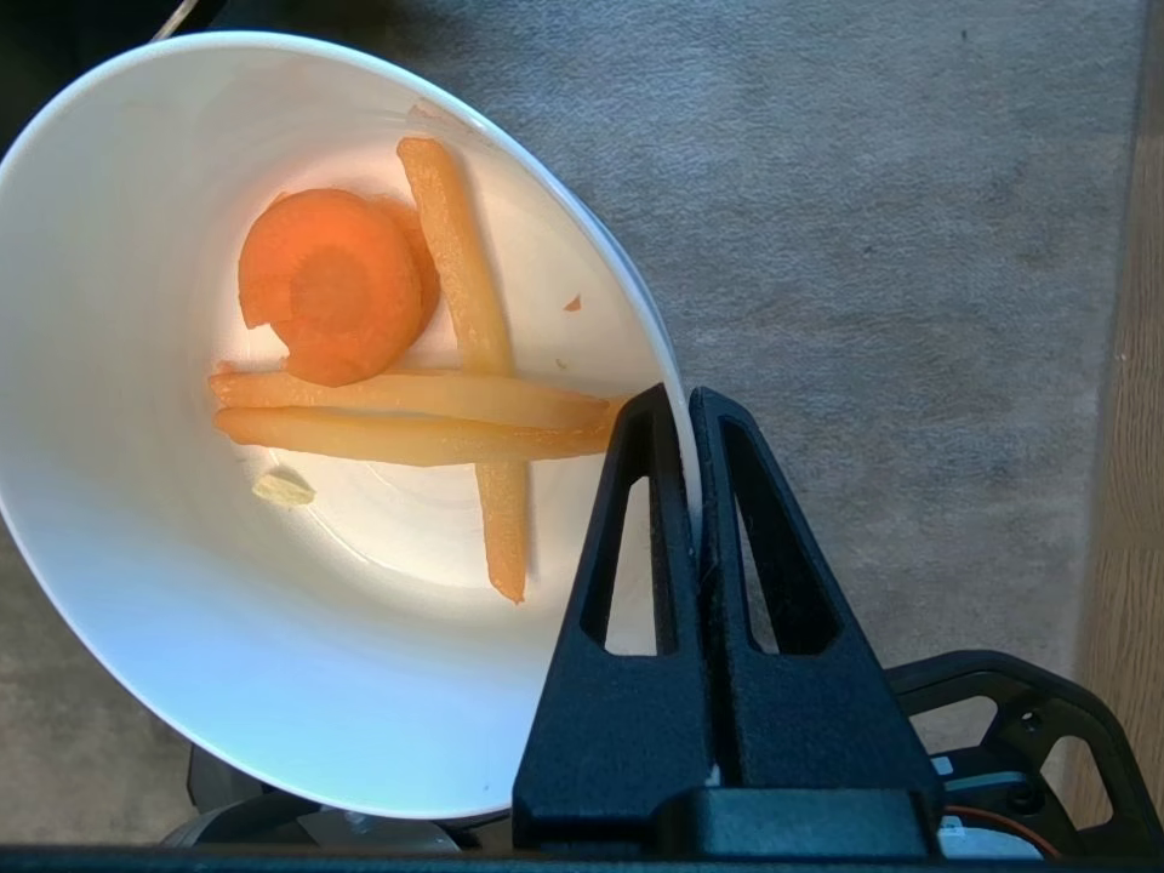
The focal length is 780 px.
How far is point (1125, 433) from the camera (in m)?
0.729
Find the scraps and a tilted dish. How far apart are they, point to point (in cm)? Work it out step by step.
Scraps: at (334, 285), depth ~ 13.6 cm
Tilted dish: at (147, 606), depth ~ 13.8 cm
Difference in the image plane ~ 6.7 cm
Depth difference = 13.8 - 13.6 = 0.2 cm
Distance = sqrt(difference in the image plane**2 + depth difference**2) = sqrt(6.7**2 + 0.2**2) = 6.7 cm
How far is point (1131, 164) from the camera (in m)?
0.678
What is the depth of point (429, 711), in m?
0.143
